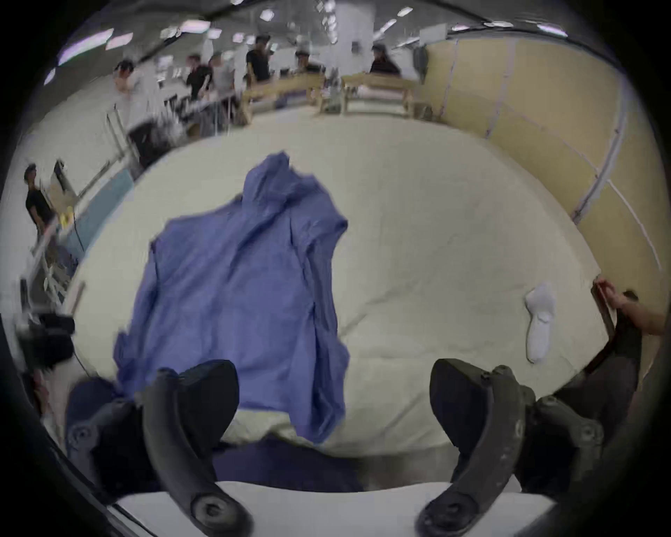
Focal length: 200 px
- distance from camera to the point at (489,168)? [centimeters] Round it.
= 52
- how far behind the shirt at (236,291), depth-wise, is the point at (333,187)? [centimeters] Round it.
= 14
- How far does the camera sit from the point at (189,123)? [centimeters] Round it.
= 337
- Give me the range from the camera to the point at (344,144). [centimeters] Round it.
= 55
